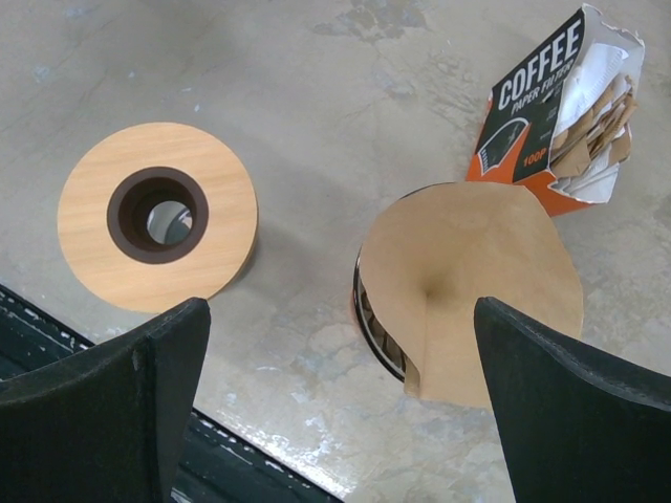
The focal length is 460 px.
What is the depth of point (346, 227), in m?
0.429
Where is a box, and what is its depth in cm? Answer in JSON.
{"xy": [555, 136], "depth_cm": 31.4}
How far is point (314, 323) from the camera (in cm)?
41.5
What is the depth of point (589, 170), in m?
0.319
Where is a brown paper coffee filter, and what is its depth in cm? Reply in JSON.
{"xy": [462, 245], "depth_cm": 25.8}
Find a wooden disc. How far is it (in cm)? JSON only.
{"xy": [159, 161], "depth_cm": 28.1}
